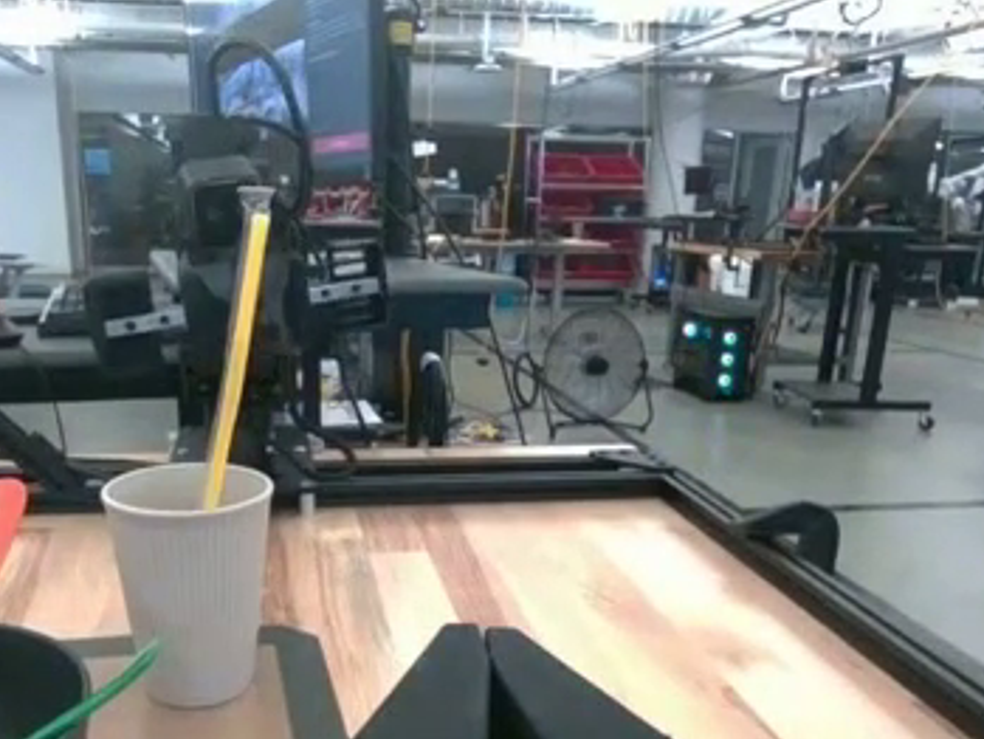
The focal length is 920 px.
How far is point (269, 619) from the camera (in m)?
0.548
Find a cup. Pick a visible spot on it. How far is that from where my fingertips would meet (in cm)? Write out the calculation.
Where the fingertips would meet: at (486, 660), depth ≈ 10.9 cm
Cup: at (190, 554), depth ≈ 41.9 cm
Forward = object depth - fingertip depth = 41.9 - 10.9 = 31.0 cm
Right of the fingertips ≈ -10.5 cm
Down from the fingertips ≈ 0.4 cm
Straight-line distance = √(forward² + right² + down²) = √(31.0² + (-10.5)² + 0.4²) = 32.7 cm
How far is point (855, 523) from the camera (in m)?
3.151
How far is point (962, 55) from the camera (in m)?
4.942
